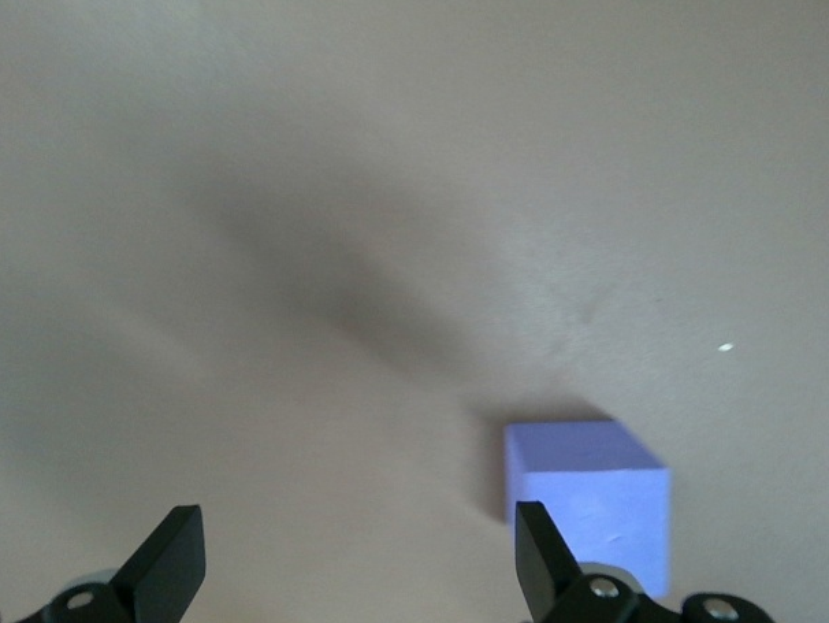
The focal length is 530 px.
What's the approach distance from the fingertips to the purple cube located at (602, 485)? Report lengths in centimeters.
6 cm

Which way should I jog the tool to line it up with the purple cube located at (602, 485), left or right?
Right

